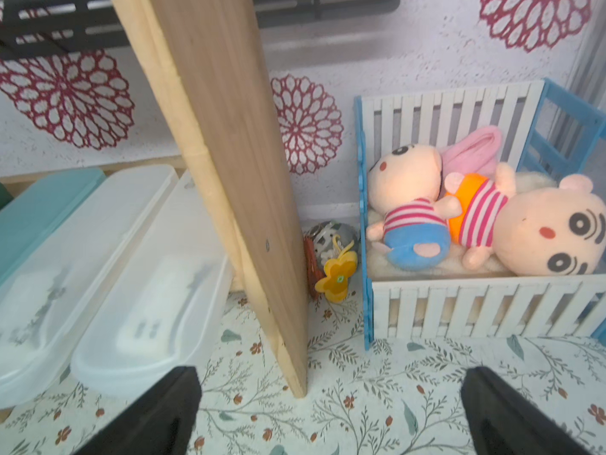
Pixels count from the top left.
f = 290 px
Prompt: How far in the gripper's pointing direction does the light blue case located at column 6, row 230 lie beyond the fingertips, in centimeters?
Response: It's 15.6 cm.

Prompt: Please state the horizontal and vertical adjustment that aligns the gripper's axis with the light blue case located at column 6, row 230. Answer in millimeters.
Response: It's 287 mm left and 31 mm down.

